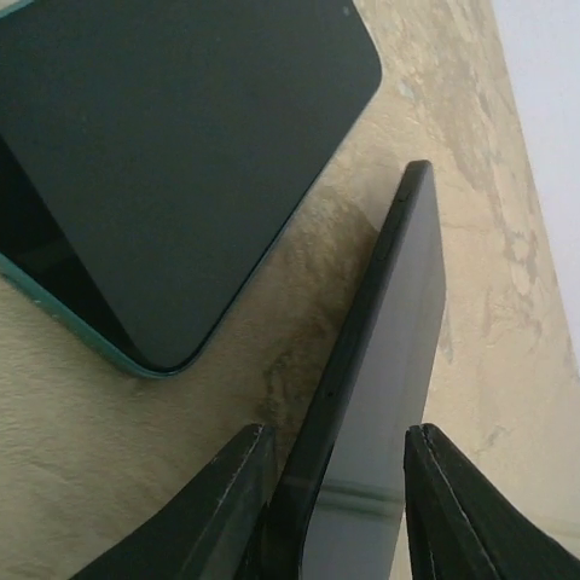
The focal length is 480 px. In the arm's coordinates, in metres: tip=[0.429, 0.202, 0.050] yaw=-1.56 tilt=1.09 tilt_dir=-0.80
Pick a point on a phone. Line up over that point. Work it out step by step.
Phone: pixel (392, 326)
Going straight down, the gripper lands at: (340, 452)
Gap right in the picture ≈ 0.029 m
Gap up in the picture ≈ 0.030 m
Picture right, in the arm's axes = (cos(yaw), sin(yaw)) = (cos(-1.56), sin(-1.56)) = (0.011, -1.000)
Picture up, in the arm's axes = (-sin(yaw), cos(yaw)) = (1.000, 0.011)
Move = gap right × picture right + gap up × picture up = 0.029 × (0.011, -1.000) + 0.030 × (1.000, 0.011) = (0.030, -0.029) m
New position = tip + move = (0.429, 0.202) + (0.030, -0.029) = (0.459, 0.173) m
Length of the move = √(0.030² + (-0.029)²) = 0.042 m
Lined up already (within 0.02 m)? 0.042 ≥ 0.02, so no
